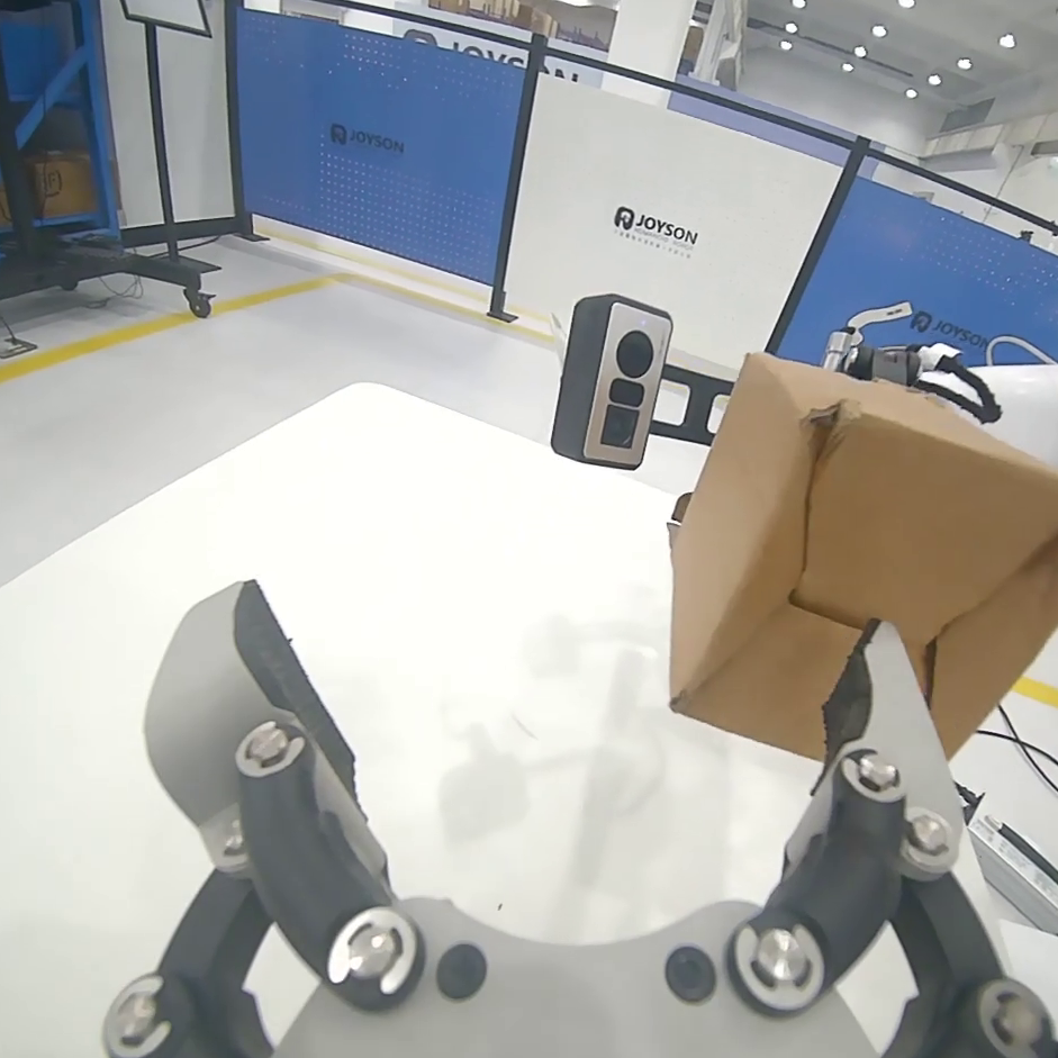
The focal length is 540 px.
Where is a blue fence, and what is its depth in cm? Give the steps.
Position in the image: (380, 141)
Endpoints: (344, 238), (390, 37)
Span in the image = sqrt((390 - 344)**2 + (238 - 37)**2) = 206 px
Actual span ~ 90.2 cm
Depth = focal length * actual span / span in the image = 540 * 90.2 / 206 = 236.4 cm
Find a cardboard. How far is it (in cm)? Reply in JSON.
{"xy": [840, 504], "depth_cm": 11.8}
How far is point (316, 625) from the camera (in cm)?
31.8
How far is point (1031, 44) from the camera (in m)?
3.532
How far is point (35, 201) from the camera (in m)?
1.788
